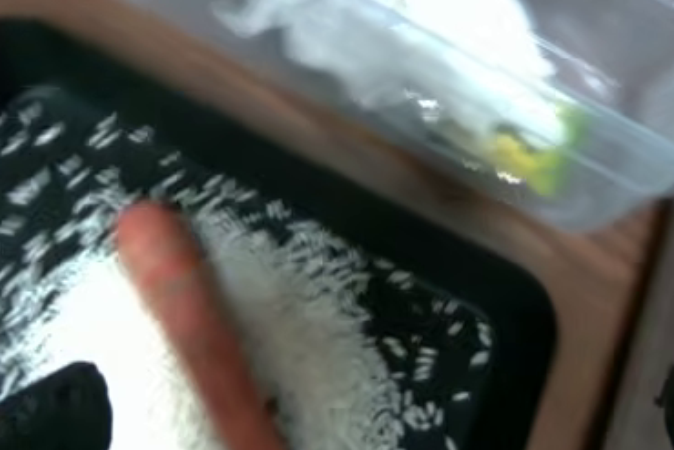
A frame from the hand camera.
How far do you have to raise or lower the gripper, in its own frame, to point straight at the crumpled wrapper at (343, 19)? Answer: up by 0.025 m
How far must I push the gripper forward so the fingertips line up with the yellow-green packet at (545, 153)? Answer: 0.173 m
Relative to where the hand is now, is the yellow-green packet at (545, 153) left or right? Answer: right
fingertips to the carrot at (208, 356) under 0.29 m? Answer: yes
Does the end effector need a leftward or rightward shift to align with the crumpled wrapper at (343, 19)? Answer: left
Estimate how much forward motion is left before the fingertips come level with the crumpled wrapper at (343, 19). Answer: 0.181 m
